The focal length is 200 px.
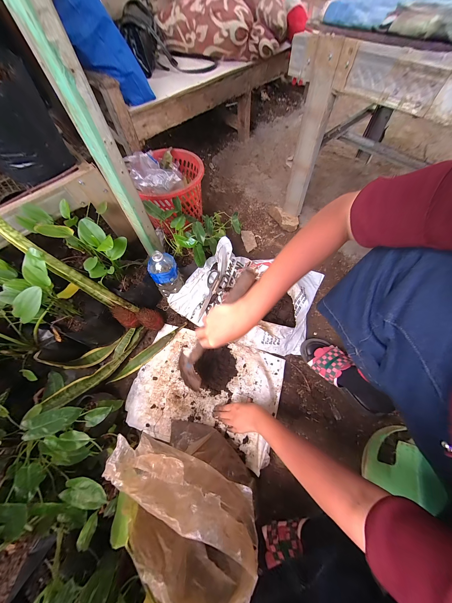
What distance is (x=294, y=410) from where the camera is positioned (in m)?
0.586

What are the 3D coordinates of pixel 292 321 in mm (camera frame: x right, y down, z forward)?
(226, 68, 681)

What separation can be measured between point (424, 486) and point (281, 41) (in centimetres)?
175.0

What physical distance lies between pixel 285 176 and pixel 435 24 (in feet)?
2.421

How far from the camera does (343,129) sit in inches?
32.68

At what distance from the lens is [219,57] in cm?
96.7

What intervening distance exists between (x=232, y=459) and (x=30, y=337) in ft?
2.176

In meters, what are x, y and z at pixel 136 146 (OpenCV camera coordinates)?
(-0.377, -0.655, 0.840)

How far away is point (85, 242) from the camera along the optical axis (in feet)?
1.767

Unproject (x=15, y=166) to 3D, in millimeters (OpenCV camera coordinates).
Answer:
(-553, -354, 521)

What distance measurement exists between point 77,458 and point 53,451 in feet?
0.184

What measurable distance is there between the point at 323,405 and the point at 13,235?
3.027 ft

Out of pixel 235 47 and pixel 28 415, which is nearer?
pixel 28 415

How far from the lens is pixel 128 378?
0.653 meters

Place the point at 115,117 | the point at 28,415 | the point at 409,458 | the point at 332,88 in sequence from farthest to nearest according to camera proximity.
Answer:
the point at 115,117 → the point at 332,88 → the point at 28,415 → the point at 409,458

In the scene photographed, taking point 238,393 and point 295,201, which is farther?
point 295,201

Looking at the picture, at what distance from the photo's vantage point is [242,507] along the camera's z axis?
14.64 inches

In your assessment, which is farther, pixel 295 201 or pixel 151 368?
pixel 295 201

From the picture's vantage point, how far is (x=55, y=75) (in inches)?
13.11

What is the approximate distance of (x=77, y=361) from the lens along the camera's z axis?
2.088 ft

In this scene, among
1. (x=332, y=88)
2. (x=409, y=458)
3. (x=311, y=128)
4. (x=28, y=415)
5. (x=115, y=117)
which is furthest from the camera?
(x=115, y=117)

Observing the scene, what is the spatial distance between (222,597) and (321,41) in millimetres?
1190

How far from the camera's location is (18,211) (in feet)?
1.675
